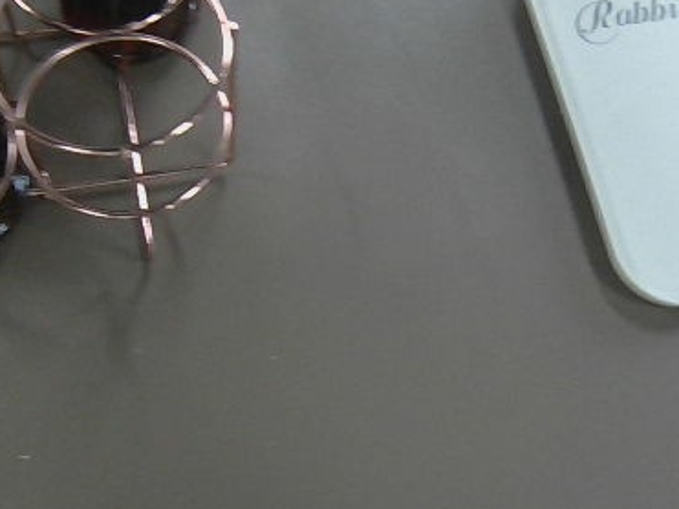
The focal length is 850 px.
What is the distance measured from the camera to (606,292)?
1.289ft

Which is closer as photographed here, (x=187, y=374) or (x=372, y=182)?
(x=187, y=374)

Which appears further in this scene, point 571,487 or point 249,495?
point 571,487

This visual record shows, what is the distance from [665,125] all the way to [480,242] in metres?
0.127

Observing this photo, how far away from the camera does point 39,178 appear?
324 millimetres

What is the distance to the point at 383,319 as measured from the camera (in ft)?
1.185

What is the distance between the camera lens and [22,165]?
34.0cm

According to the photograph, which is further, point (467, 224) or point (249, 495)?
point (467, 224)

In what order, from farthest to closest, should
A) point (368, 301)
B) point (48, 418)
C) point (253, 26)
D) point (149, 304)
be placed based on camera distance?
point (253, 26) → point (368, 301) → point (149, 304) → point (48, 418)

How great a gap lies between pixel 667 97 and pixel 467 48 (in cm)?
11.1

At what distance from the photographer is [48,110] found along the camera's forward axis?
35.3 cm

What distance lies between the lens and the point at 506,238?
15.24 inches

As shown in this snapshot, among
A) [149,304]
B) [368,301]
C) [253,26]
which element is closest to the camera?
[149,304]

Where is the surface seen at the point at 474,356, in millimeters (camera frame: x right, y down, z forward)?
(59, 44, 366)

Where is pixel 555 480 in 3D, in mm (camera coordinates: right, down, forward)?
(93, 97, 359)

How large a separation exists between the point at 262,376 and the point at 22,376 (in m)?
0.089

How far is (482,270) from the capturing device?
14.94 inches

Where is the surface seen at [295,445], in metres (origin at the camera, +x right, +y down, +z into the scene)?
(-0.017, 0.076, 0.336)

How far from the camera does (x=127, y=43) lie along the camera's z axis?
0.366 metres

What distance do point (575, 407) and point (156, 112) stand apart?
0.222m

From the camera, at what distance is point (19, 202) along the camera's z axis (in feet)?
1.101

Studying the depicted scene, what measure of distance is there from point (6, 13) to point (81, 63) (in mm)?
36
